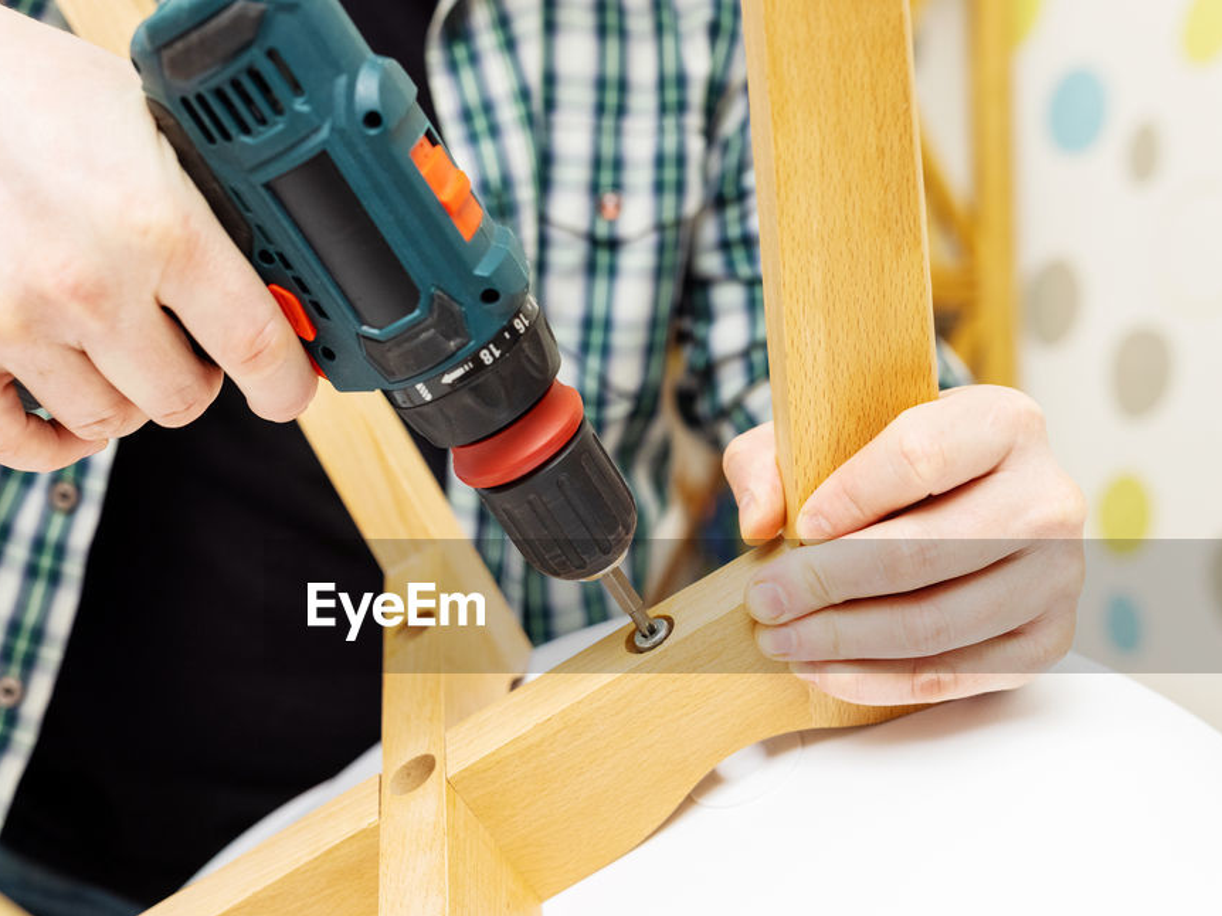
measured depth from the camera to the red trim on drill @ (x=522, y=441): 43 centimeters
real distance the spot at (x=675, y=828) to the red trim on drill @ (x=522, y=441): 14 centimeters
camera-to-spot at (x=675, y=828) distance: 46 centimeters
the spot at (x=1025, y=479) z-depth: 44 centimeters
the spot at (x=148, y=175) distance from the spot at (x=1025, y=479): 27 centimeters
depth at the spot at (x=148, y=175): 38 centimeters
